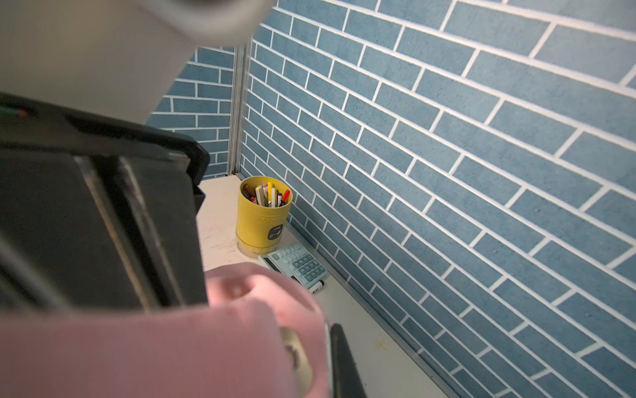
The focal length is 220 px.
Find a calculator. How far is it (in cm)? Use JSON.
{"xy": [292, 260], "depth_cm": 55.5}
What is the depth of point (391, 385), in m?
0.430
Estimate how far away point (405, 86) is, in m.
0.396
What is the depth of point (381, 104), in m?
0.431
